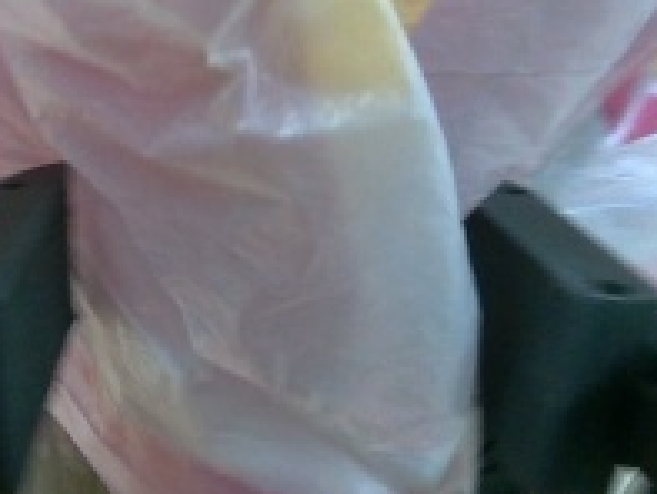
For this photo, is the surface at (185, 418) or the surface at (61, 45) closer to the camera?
surface at (61, 45)

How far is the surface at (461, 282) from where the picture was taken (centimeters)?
9.2

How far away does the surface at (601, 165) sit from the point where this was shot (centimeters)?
12.0

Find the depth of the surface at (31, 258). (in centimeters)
7.5

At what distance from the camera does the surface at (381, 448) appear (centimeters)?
10.0

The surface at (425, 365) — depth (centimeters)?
9.5

